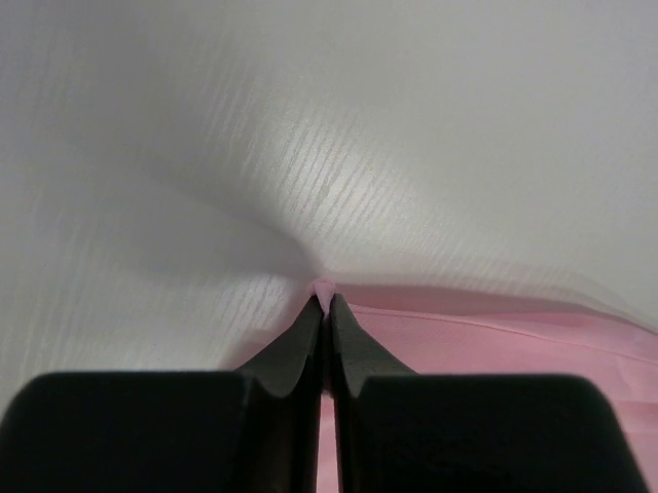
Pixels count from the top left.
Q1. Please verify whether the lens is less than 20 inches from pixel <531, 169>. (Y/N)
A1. Y.

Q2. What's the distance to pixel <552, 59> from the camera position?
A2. Estimated at 156 millimeters.

